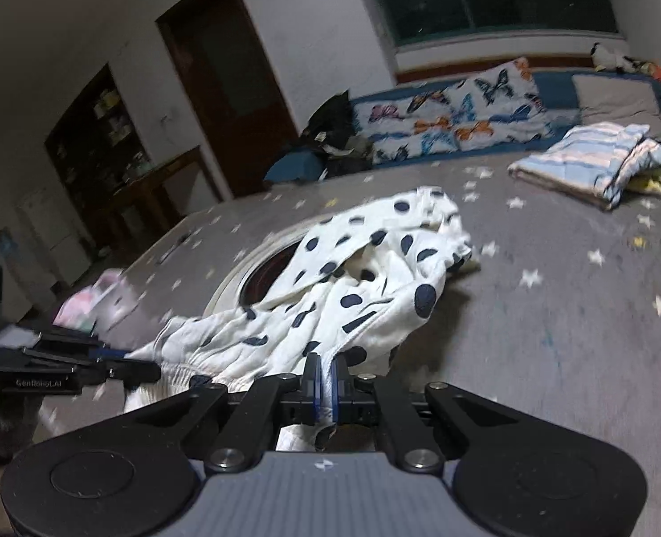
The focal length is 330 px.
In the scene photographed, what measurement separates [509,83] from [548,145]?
42.9 cm

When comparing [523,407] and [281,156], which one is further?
[281,156]

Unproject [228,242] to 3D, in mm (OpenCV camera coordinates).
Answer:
(-190, -49, 596)

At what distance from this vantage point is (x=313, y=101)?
2.12 metres

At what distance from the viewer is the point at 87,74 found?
7.743 feet

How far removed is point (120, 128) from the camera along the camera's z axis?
2.83 m

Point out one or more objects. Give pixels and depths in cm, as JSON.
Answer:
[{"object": "brown wooden door", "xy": [230, 79], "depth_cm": 233.6}, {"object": "folded blue-and-white striped cloth", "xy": [590, 164], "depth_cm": 31.9}]

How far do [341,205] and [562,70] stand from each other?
1894 millimetres

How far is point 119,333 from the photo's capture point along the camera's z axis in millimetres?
451

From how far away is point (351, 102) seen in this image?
1915 mm

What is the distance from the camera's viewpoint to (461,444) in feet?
0.20

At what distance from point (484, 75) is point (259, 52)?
60.21 inches

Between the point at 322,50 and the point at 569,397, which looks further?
the point at 322,50

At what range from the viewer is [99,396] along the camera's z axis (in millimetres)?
331

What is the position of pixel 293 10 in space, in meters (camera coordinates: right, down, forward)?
(-0.237, -1.738, 1.712)

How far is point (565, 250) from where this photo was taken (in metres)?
0.28

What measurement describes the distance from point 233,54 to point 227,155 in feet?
2.98
